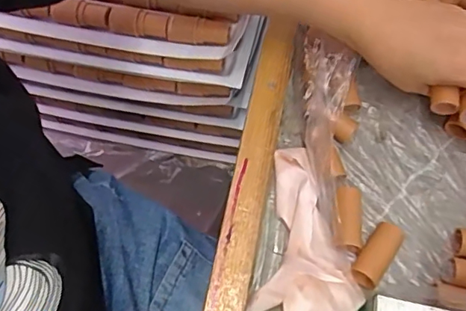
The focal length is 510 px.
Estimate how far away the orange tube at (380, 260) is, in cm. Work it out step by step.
Edge pixels: (395, 225), (358, 284)
True span ≈ 5.0 cm
Span in pixels = √((395 - 358)² + (284 - 225)²) = 70 px
Distance = focal length · true span / span in pixels = 510 · 5.0 / 70 = 36.4 cm
